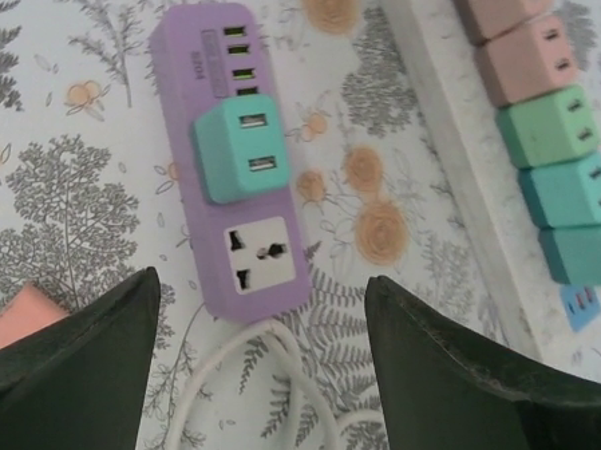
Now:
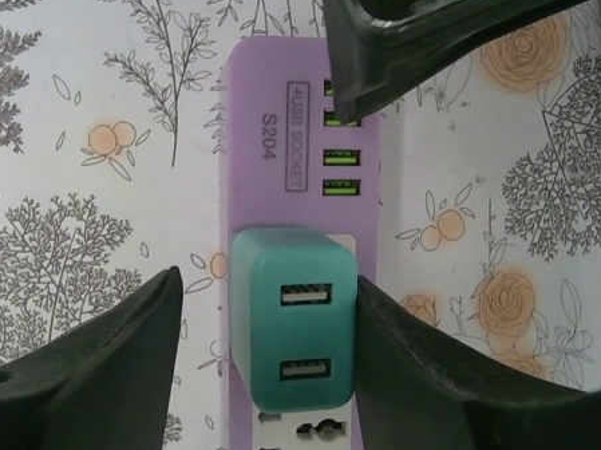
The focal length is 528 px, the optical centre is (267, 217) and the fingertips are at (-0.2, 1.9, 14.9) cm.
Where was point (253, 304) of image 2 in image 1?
[227, 134]
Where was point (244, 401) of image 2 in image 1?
[219, 232]
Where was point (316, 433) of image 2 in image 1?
[269, 255]
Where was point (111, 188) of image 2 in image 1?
[91, 127]
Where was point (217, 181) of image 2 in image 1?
[162, 113]
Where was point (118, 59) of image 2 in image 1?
[78, 39]
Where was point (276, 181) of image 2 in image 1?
[208, 92]
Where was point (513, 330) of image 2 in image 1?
[372, 186]
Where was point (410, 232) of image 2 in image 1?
[293, 131]
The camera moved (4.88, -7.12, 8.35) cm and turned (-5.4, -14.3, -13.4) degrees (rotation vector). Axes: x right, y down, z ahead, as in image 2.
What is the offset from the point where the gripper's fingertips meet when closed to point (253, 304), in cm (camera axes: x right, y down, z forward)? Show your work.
Same point in image 1: (227, 134)
Lens distortion: small
With the camera's turn undone = (227, 134) rotated by (5.4, 14.3, 13.4) degrees = (387, 89)
Shift in y = 89 - 304 = -215 px
Pixels from centre = 89 - 217 = -128 px
Depth = (focal length * move down - pixels from centre * move ahead) / shift = (528 * (-7.12) - (-128) * 8.35) / (-215) = (-3759.36 - (-1068.8)) / (-215) = -2690.56 / (-215) = 12.5 cm
Right of the camera = (x - centre x) * depth / focal length = (253 - 267) * 12.5 / 528 = -0.3 cm
Down from the camera = (y - centre y) * depth / focal length = (304 - 217) * 12.5 / 528 = 2.1 cm
From the fingertips = (right, down, depth) - fingertips = (-0.3, 2.1, 12.5) - (-0.2, 1.9, 14.9) = (-0.1, 0.2, -2.4) cm
Between the fingers? maybe
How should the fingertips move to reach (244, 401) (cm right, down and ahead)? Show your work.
Same point in image 1: (219, 232)
Lens distortion: small
With the camera's turn undone = (219, 232) rotated by (5.4, 14.3, 13.4) degrees = (354, 186)
Shift in y = 186 - 401 = -215 px
Pixels from centre = 186 - 217 = -31 px
Depth = (focal length * move down - pixels from centre * move ahead) / shift = (528 * (-7.12) - (-31) * 8.35) / (-215) = (-3759.36 - (-258.85)) / (-215) = -3500.51 / (-215) = 16.3 cm
Right of the camera = (x - centre x) * depth / focal length = (244 - 267) * 16.3 / 528 = -0.7 cm
Down from the camera = (y - centre y) * depth / focal length = (401 - 217) * 16.3 / 528 = 5.7 cm
From the fingertips = (right, down, depth) - fingertips = (-0.7, 5.7, 16.3) - (-0.2, 1.9, 14.9) = (-0.5, 3.8, 1.4) cm
Between the fingers? no
